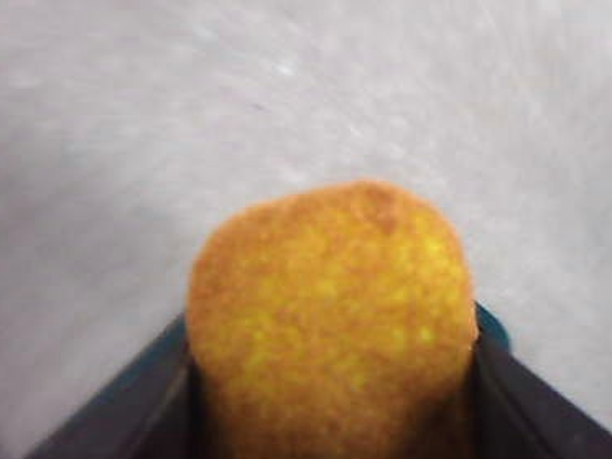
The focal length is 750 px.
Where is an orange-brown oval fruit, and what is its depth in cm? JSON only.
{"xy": [333, 329], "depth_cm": 10.4}
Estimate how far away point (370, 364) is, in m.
0.103
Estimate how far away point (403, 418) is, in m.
0.103
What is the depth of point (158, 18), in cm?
54.6
